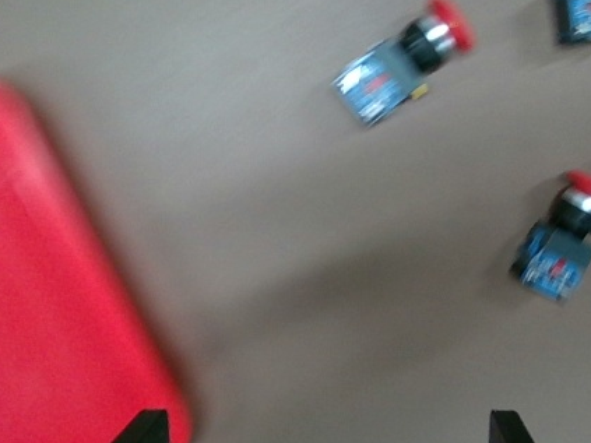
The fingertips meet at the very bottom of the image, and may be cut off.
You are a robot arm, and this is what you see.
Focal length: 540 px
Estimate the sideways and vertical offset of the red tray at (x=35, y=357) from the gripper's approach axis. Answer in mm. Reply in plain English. It's 198mm left and 42mm down.
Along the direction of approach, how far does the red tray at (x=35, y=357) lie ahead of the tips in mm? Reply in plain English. 172mm or so.
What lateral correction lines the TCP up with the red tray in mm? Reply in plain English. I'd say 198mm left.
